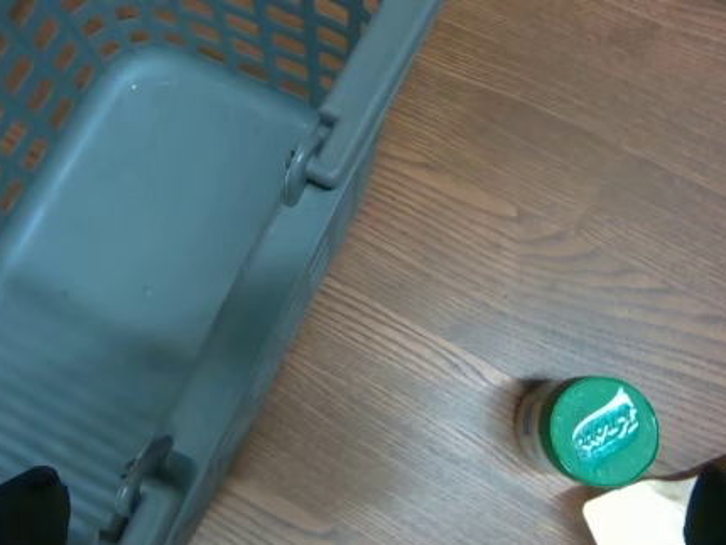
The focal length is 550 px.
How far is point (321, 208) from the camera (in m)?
0.156
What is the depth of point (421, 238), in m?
0.437
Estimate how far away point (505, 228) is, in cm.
43.7
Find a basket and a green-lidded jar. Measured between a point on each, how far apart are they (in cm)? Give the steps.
Basket: at (97, 157), depth ≈ 44.2 cm
Green-lidded jar: at (585, 415), depth ≈ 32.6 cm
Offset across the image ≈ 39.3 cm
Depth offset = 44.2 − 32.6 = 11.6 cm
Straight-line distance = √(offset across the image² + depth offset²) = √(39.3² + 11.6²) = 41.0 cm
